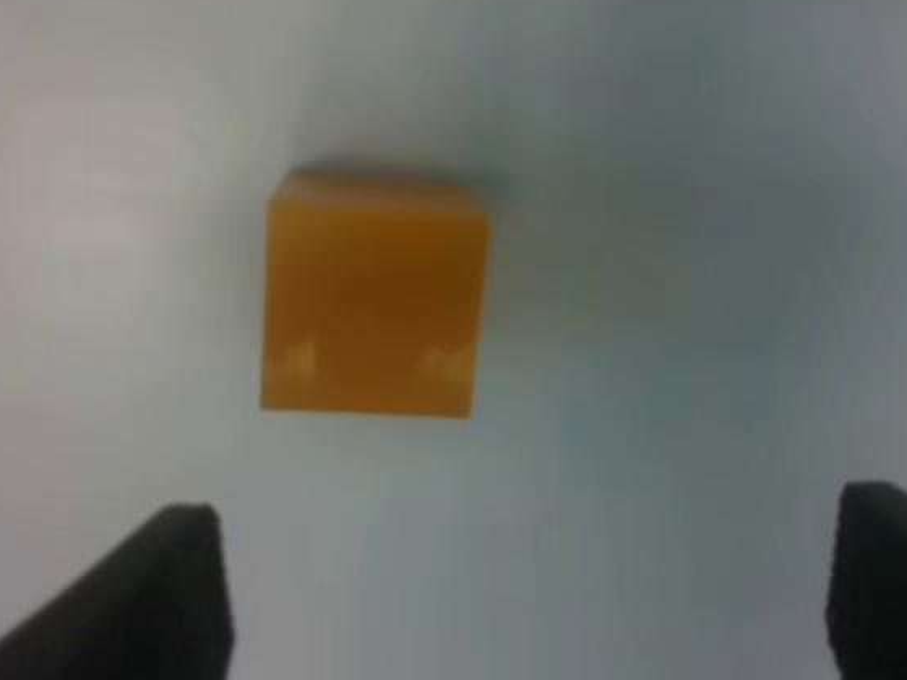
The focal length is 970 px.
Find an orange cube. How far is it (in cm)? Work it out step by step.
Location: (373, 296)
Opposite edges: (267, 288), (481, 297)
Span in the image = sqrt((481 - 267)**2 + (297 - 288)**2) = 214 px
Physical span ~ 3.8 cm
Depth = focal length * physical span / span in the image = 970 * 3.8 / 214 = 17.2 cm
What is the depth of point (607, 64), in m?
0.21
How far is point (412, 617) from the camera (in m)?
0.23
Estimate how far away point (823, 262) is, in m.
0.23
